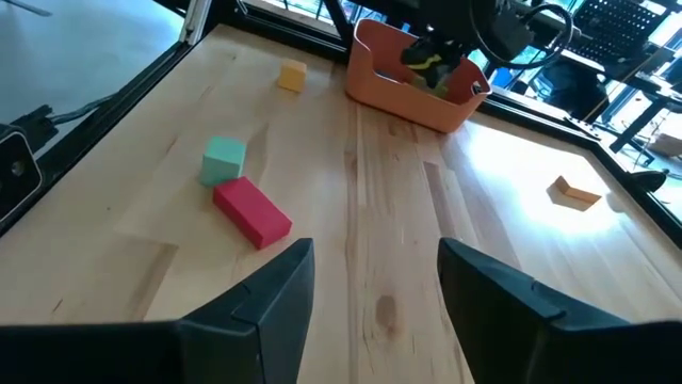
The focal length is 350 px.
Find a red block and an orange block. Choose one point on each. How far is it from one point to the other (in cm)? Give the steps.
Red block: at (259, 219), depth ≈ 26.3 cm
Orange block: at (292, 70), depth ≈ 44.0 cm
Gap in the image plane ≈ 17.5 cm
Depth gap = 44.0 − 26.3 = 17.7 cm
Total distance = √(gap in the image plane² + depth gap²) = √(17.5² + 17.7²) = 24.9 cm
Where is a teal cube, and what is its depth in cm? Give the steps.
Pixel: (226, 149)
Edge pixels: (219, 183), (227, 138)
Span in pixels = √((227 − 219)² + (183 − 138)²) = 46 px
Actual span ≈ 3.9 cm
Distance = focal length × actual span ÷ span in pixels = 350 × 3.9 ÷ 46 = 29.7 cm
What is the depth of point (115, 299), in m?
0.201
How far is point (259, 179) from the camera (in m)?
0.315
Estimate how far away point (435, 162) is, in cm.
44.5
